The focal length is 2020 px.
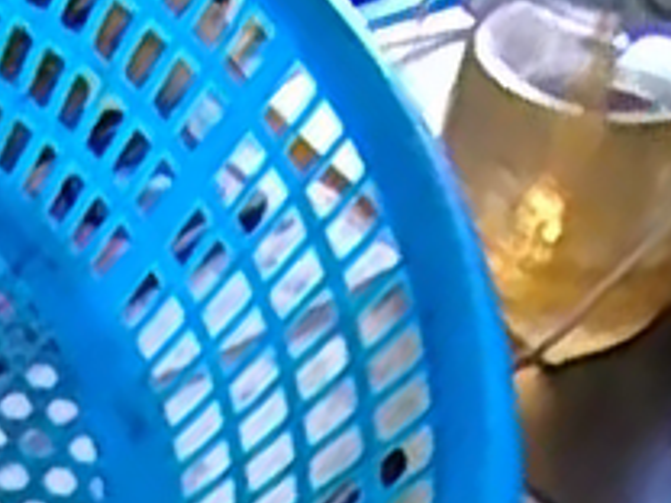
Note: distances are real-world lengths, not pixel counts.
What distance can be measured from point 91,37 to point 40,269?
0.085 meters

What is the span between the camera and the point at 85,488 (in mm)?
661

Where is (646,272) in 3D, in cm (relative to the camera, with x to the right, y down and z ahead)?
(11.6, 0.8, 77.7)

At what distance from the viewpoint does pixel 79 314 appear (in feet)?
2.311

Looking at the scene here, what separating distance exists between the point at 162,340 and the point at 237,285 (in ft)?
0.146

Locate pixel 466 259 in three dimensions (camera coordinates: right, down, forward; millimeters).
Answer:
(37, 2, 589)

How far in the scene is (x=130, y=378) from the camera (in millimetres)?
688

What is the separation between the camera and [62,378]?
0.691 metres

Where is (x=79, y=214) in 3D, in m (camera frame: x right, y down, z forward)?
(-0.092, -0.013, 0.720)

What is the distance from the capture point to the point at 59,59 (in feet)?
2.332

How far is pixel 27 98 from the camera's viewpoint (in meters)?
0.720

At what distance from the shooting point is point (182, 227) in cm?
68.8

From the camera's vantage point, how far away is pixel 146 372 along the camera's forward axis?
68.9 centimetres

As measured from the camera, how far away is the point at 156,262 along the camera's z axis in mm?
696
